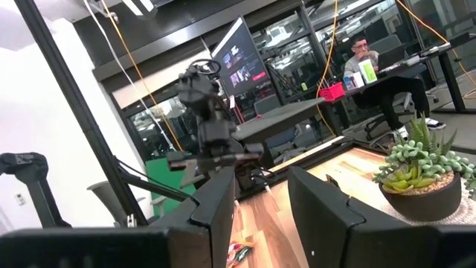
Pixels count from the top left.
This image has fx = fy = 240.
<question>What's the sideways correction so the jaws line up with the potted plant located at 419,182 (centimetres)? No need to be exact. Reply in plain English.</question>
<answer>To line the gripper up with the potted plant located at 419,182, it needs to move 23 centimetres right.</answer>
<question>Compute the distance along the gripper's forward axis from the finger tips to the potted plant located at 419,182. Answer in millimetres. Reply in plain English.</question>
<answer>Along the tool axis, the potted plant located at 419,182 sits beyond the tool tip by 190 millimetres.</answer>
